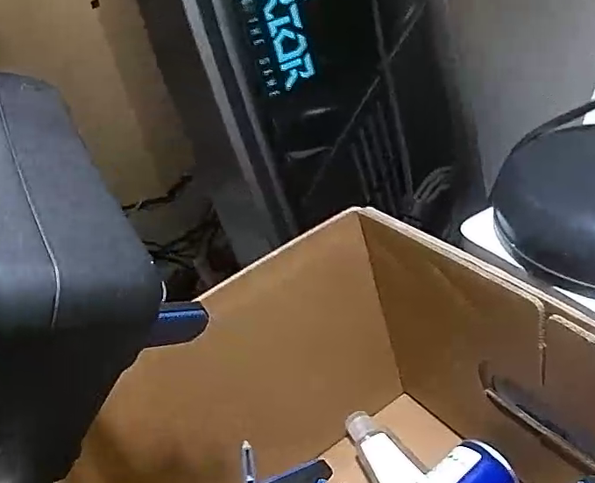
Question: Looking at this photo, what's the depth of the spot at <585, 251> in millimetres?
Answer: 207 mm.

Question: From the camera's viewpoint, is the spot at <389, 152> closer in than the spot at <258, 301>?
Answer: No.

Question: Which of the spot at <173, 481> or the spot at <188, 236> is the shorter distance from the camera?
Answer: The spot at <173, 481>.

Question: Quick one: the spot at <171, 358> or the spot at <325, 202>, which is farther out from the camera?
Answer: The spot at <325, 202>.

